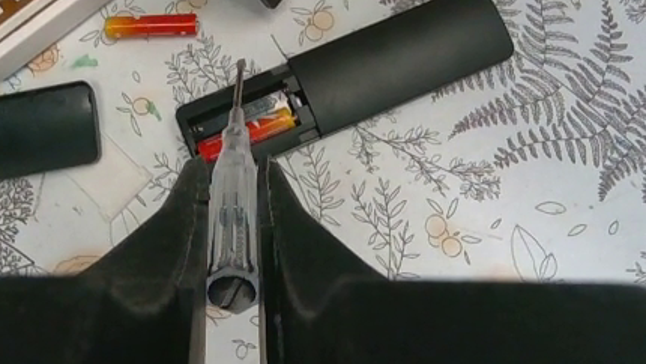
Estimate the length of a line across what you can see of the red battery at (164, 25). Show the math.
Actual size ≈ 4.3 cm
Edge pixels: (104, 28), (197, 24)
Size in the image = √((197 - 104)² + (28 - 24)²) = 93 px
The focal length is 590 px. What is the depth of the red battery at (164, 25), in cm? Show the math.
Depth = focal length · actual size / size in the image = 590 · 4.3 / 93 = 27.3 cm
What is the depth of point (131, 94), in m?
0.275
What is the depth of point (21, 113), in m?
0.267
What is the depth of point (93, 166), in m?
0.267
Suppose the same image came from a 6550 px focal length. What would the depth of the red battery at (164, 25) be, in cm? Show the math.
Depth = focal length · actual size / size in the image = 6550 · 4.3 / 93 = 302.8 cm
